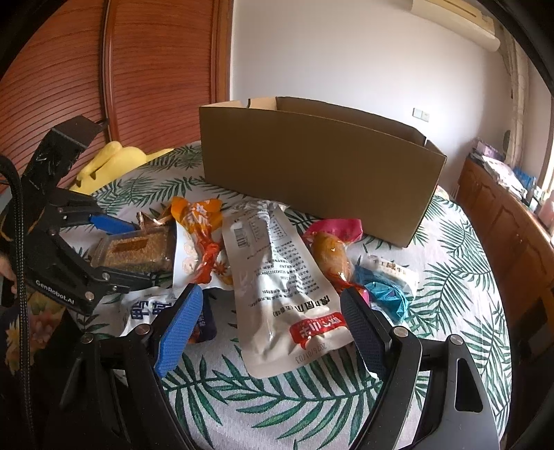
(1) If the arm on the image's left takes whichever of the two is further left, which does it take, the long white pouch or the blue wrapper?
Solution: The long white pouch
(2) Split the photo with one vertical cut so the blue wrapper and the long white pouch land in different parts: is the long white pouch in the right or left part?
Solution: Left
